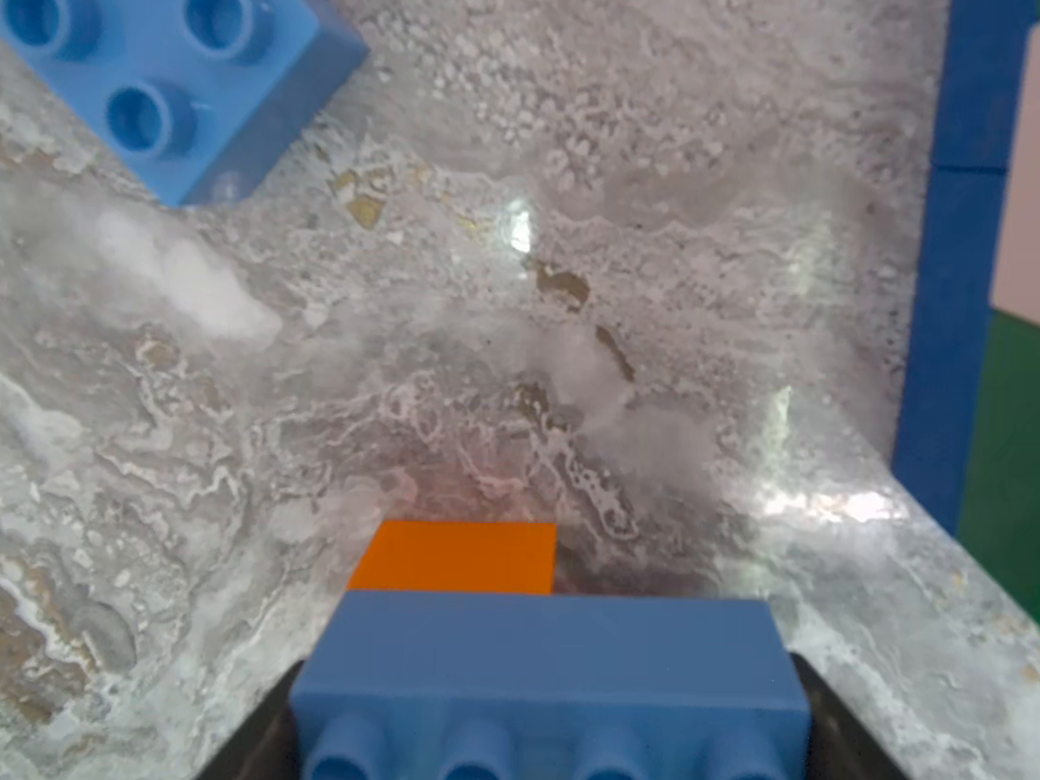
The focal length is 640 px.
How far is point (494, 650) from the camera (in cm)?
8.3
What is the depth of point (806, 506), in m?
0.111
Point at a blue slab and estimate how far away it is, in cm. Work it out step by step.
Pixel: (966, 196)
Opposite edges: (926, 509), (969, 171)
Apparent size = sqrt((969 - 926)^2 + (509 - 171)^2) = 341 px
Real size: about 4.7 cm
Depth = focal length * real size / apparent size = 640 * 4.7 / 341 = 8.8 cm
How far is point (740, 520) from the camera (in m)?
0.112
